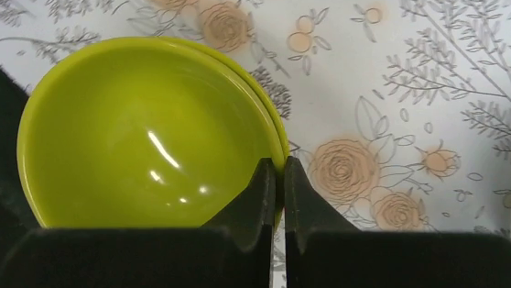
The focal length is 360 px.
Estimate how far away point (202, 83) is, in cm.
16.3
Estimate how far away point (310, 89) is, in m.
0.202
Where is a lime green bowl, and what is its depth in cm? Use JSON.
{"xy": [145, 130], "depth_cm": 17.6}
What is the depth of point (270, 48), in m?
0.200
